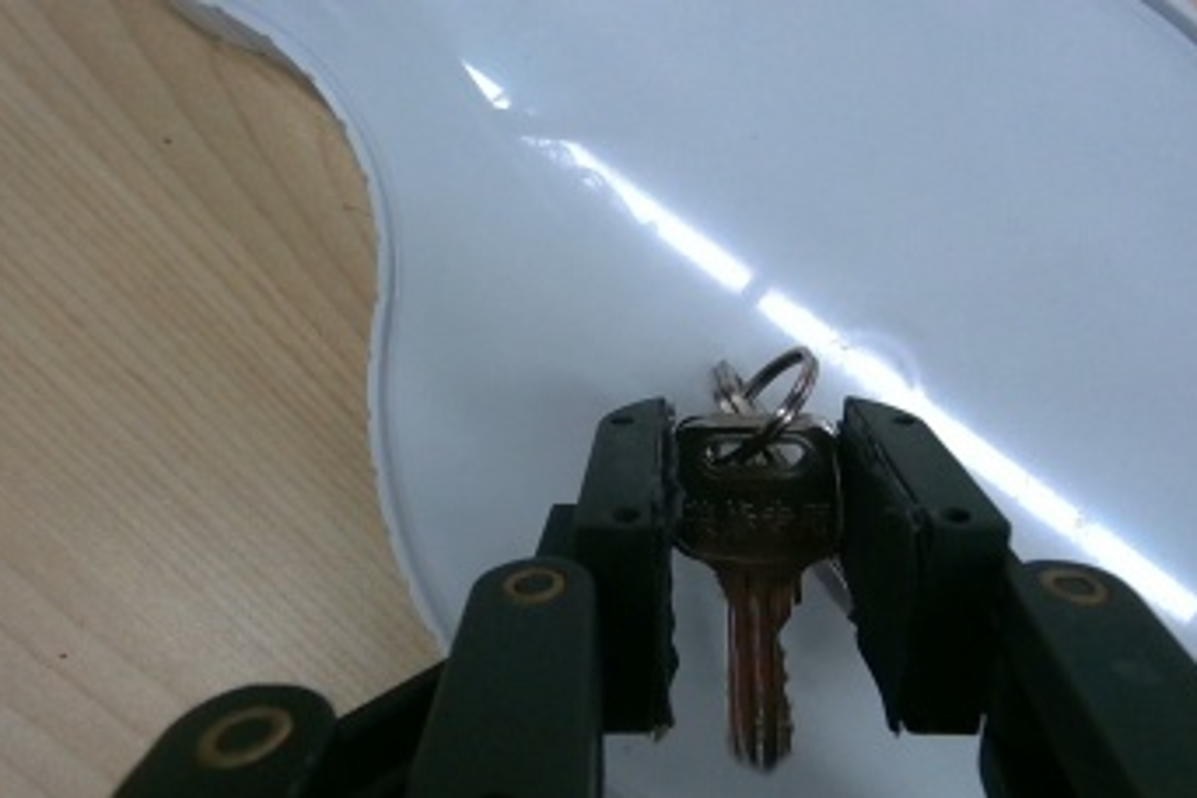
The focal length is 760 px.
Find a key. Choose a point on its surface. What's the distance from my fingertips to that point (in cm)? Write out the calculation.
Where the fingertips would meet: pixel (751, 478), depth: about 11.2 cm
Key: pixel (761, 512), depth: about 9.4 cm
Ahead = object depth - fingertip depth = 9.4 - 11.2 = -1.8 cm
Right of the fingertips: about 0.0 cm
Down from the fingertips: about 0.3 cm
Straight-line distance = sqrt(ahead^2 + right^2 + down^2) = sqrt((-1.8)^2 + 0.0^2 + 0.3^2) = 1.8 cm
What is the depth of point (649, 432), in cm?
9.5
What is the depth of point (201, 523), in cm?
14.5
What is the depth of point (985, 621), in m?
0.076
